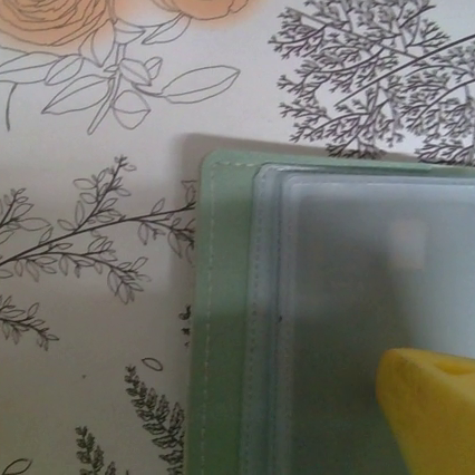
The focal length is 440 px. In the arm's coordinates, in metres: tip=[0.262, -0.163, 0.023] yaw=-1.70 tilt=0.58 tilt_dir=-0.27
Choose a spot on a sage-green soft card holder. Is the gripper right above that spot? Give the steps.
Sage-green soft card holder: at (284, 355)
Spot straight below the gripper: (189, 356)
Offset right in the picture ≈ 0.023 m
Offset up in the picture ≈ 0.000 m
Picture right, in the arm's axes = (cos(yaw), sin(yaw)) = (cos(-1.70), sin(-1.70)) = (-0.129, -0.992)
Picture up, in the arm's axes = (-sin(yaw), cos(yaw)) = (0.992, -0.129)
Move = offset right × picture right + offset up × picture up = 0.023 × (-0.129, -0.992) + 0.000 × (0.992, -0.129) = (-0.003, -0.023) m
Goal = tip + move = (0.262, -0.163) + (-0.003, -0.023) = (0.259, -0.186) m
Length of the move = √((-0.003)² + (-0.023)²) = 0.023 m
Lined up (within 0.02 m)? 0.023 ≥ 0.02, so no
